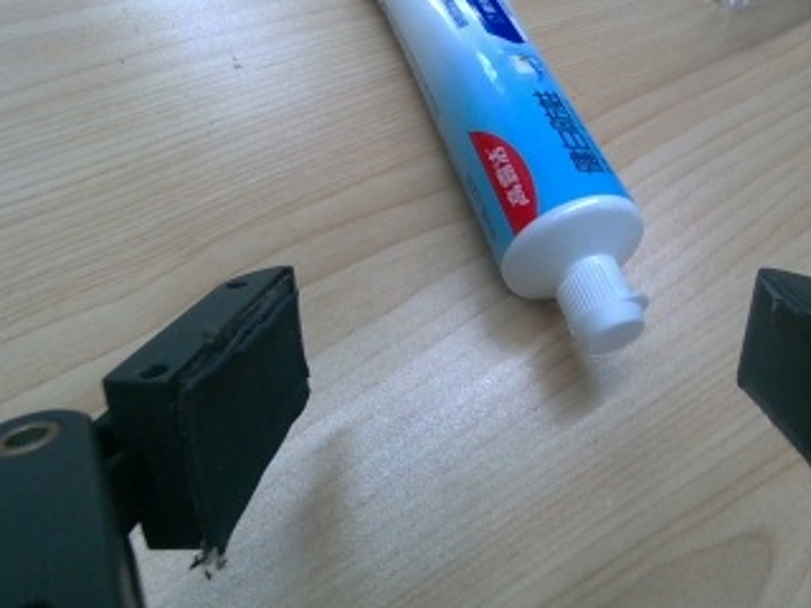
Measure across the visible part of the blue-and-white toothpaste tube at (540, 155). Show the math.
Physical size ≈ 3.5 cm
Edge pixels: (466, 189), (589, 134)
Size in the image = √((589 - 466)² + (189 - 134)²) = 135 px
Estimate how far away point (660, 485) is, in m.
0.13
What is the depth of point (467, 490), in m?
0.13
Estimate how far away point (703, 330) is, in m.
0.16
